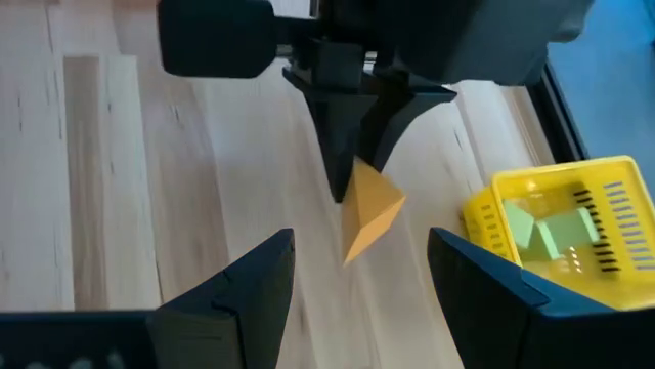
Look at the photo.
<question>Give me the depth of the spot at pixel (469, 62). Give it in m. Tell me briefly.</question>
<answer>The spot at pixel (469, 62) is at a depth of 0.107 m.</answer>
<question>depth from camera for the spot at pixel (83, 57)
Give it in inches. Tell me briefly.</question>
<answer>The spot at pixel (83, 57) has a depth from the camera of 9.2 in.</answer>
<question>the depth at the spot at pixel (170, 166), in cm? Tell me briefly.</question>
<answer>The distance between the lens and the spot at pixel (170, 166) is 23.0 cm.</answer>
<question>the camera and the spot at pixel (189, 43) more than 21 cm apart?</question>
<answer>no</answer>
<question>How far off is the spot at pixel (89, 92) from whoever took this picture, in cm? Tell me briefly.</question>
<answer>The camera is separated from the spot at pixel (89, 92) by 22.8 cm.</answer>
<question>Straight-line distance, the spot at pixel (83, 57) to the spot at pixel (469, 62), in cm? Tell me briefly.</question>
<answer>Between the spot at pixel (83, 57) and the spot at pixel (469, 62), the distance is 25.9 cm.</answer>
